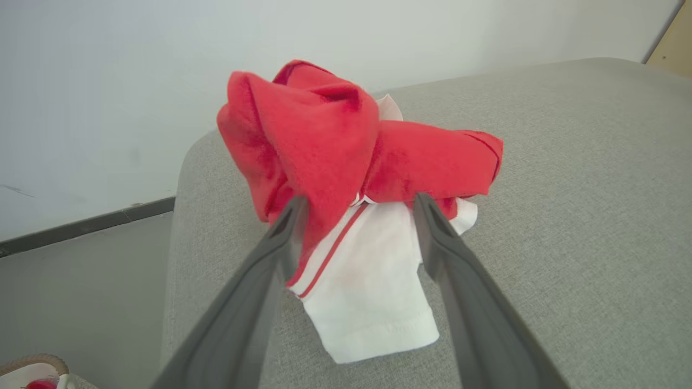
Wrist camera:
farther item, the spot at (503, 172) vs the spot at (632, 66) = the spot at (632, 66)
the spot at (190, 74) observed depth = 57.9cm
Euclidean the spot at (597, 267)–the spot at (503, 172) = 12.5cm
depth to the spot at (594, 182) = 29.0cm
